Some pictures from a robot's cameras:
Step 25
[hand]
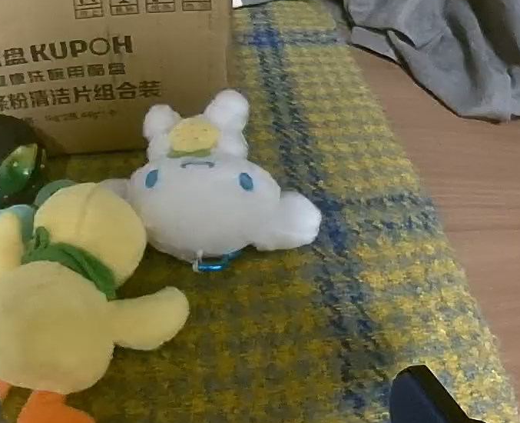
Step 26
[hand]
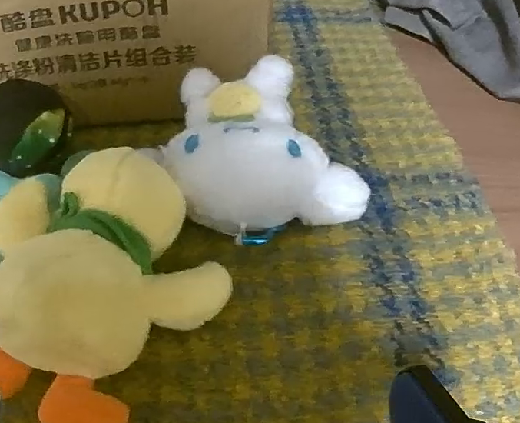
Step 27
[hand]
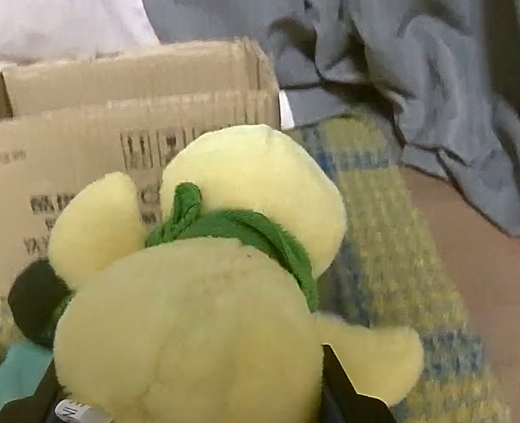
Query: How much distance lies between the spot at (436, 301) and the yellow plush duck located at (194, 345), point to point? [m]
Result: ~0.286 meters
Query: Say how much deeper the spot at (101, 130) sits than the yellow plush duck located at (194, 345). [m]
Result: ~0.174 meters
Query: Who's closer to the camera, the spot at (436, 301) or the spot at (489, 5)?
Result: the spot at (436, 301)
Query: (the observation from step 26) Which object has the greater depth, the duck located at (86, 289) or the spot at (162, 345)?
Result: the spot at (162, 345)
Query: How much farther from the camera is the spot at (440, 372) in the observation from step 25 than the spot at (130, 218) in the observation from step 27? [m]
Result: 0.095 meters
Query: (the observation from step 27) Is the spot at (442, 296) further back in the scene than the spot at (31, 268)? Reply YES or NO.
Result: YES
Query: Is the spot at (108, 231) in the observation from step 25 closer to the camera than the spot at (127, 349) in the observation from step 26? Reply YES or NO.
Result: NO
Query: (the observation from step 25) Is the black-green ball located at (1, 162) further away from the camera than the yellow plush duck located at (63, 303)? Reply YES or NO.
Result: YES
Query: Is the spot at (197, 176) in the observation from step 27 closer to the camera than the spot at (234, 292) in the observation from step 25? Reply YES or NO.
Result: YES
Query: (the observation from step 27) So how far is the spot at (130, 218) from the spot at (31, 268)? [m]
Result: ~0.186 meters
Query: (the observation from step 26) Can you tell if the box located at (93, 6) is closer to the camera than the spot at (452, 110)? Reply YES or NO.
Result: YES
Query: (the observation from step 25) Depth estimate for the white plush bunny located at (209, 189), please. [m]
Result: ~0.242 meters
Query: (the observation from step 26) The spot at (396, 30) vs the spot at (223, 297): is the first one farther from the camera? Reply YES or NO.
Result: YES
